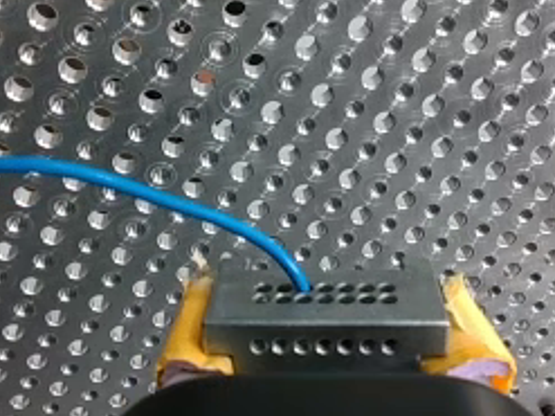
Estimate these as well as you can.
(1) Which of the point at (403, 178) and the point at (524, 396) is at the greater distance from the camera?
Solution: the point at (524, 396)
(2) Where along the depth axis is the point at (443, 354), counting from the camera in cm?
Solution: roughly 12.1 cm
(3) Quick check: how far is the point at (443, 354) from the point at (10, 131) in cm?
Solution: roughly 18.9 cm
(4) The point at (369, 304) is how far from the camera in cm?
Solution: roughly 12.3 cm
